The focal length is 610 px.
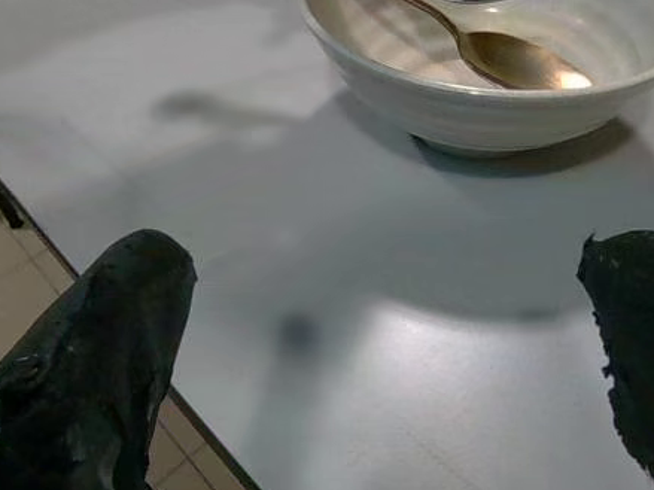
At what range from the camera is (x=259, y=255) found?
0.745 feet

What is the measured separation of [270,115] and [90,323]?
226 millimetres

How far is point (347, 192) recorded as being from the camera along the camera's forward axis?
0.246 meters

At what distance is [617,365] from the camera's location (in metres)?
0.086

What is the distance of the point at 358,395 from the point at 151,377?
0.113 meters

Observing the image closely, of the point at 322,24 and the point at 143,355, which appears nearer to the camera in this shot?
the point at 143,355

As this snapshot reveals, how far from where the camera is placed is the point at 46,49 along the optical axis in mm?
344

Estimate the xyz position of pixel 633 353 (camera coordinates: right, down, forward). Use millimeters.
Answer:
(41, 15, 82)

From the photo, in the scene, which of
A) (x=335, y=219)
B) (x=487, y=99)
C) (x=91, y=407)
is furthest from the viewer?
(x=335, y=219)

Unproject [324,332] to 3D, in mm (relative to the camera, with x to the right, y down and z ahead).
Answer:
(-1, 29, 202)

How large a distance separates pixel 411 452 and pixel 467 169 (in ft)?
0.403

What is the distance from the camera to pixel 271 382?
0.628 ft

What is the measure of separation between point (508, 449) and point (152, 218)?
0.511ft

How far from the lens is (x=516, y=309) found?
20.4 centimetres

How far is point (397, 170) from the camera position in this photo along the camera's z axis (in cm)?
25.3

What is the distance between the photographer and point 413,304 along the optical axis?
208 mm

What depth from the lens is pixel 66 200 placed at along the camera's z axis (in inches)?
10.04

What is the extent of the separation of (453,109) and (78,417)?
0.492 ft

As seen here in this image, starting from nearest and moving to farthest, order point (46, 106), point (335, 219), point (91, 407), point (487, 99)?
point (91, 407) → point (487, 99) → point (335, 219) → point (46, 106)

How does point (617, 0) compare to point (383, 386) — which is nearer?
point (383, 386)

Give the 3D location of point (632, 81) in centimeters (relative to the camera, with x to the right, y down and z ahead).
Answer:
(9.3, -5.0, 17.7)

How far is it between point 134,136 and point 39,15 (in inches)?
6.27

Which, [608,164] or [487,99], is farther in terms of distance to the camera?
[608,164]
